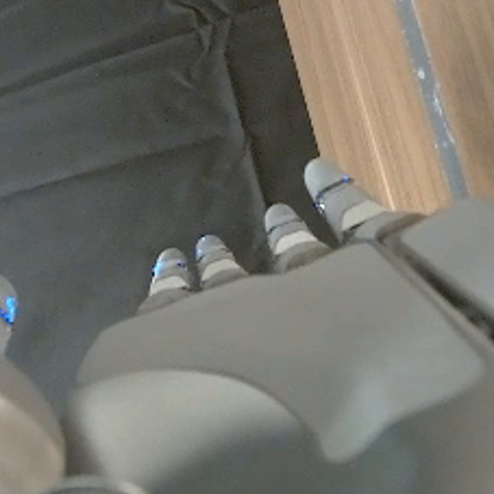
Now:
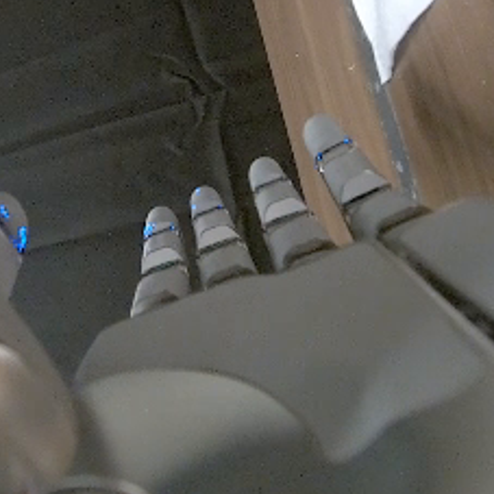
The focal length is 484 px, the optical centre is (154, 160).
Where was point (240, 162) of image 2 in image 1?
[247, 91]
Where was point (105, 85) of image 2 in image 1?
[109, 18]
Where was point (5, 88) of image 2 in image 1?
[6, 24]
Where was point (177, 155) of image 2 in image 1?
[184, 86]
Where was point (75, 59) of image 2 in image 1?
out of view
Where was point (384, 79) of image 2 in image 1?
out of view
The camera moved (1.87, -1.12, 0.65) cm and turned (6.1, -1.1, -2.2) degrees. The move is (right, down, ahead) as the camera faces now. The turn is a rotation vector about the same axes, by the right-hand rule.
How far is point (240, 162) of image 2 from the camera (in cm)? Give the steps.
In image 1: (247, 91)
Lens distortion: small, but non-square pixels can throw off triangulation
Estimated depth ≈ 47.9 cm
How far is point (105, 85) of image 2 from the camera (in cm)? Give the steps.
In image 1: (109, 18)
Lens distortion: small, but non-square pixels can throw off triangulation
Estimated depth ≈ 52.1 cm
